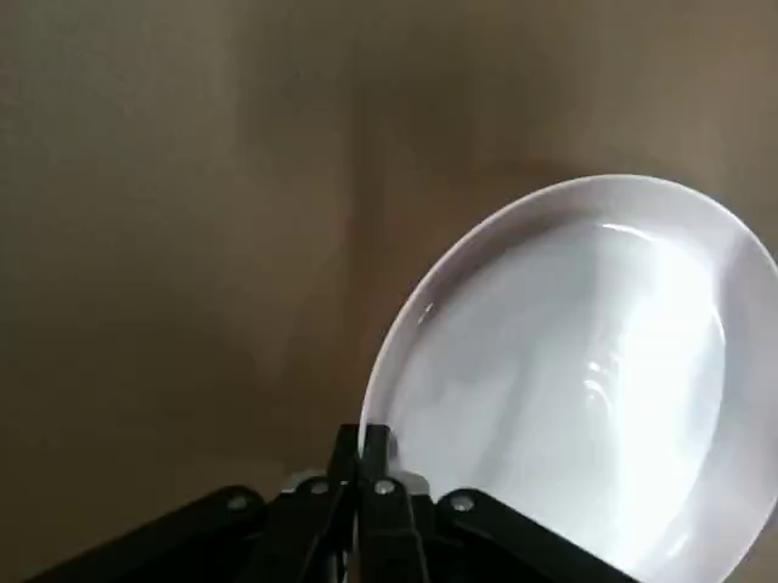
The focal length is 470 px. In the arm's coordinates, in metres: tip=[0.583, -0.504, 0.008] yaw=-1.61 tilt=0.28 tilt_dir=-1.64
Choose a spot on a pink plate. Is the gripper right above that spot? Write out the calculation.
Pink plate: pixel (571, 366)
Where the gripper would land: (361, 441)
Gap right in the picture ≈ 0.078 m
Gap up in the picture ≈ 0.022 m
Picture right, in the arm's axes = (cos(yaw), sin(yaw)) = (cos(-1.61), sin(-1.61)) = (-0.039, -0.999)
Picture up, in the arm's axes = (-sin(yaw), cos(yaw)) = (0.999, -0.039)
Move = gap right * picture right + gap up * picture up = 0.078 * (-0.039, -0.999) + 0.022 * (0.999, -0.039) = (0.019, -0.079) m
New position = tip + move = (0.583, -0.504) + (0.019, -0.079) = (0.602, -0.583) m
Distance to move = sqrt(0.019^2 + (-0.079)^2) = 0.081 m
Lined up (within 0.02 m)? 0.081 >= 0.02, so no
